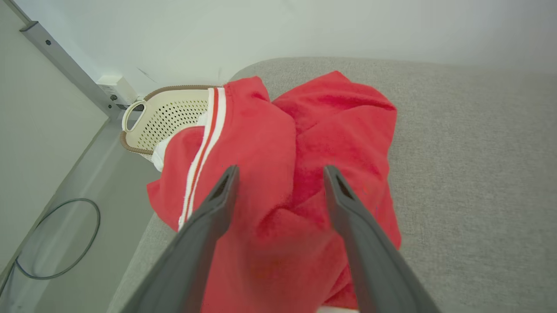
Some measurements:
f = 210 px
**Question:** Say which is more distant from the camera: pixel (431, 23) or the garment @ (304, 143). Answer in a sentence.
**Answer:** Between pixel (431, 23) and the garment @ (304, 143), the object deeper in the scene is pixel (431, 23).

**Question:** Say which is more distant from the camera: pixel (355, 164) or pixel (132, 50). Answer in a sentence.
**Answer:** Between pixel (355, 164) and pixel (132, 50), the object deeper in the scene is pixel (132, 50).

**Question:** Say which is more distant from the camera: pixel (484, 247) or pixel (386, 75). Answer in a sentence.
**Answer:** Between pixel (484, 247) and pixel (386, 75), the object deeper in the scene is pixel (386, 75).

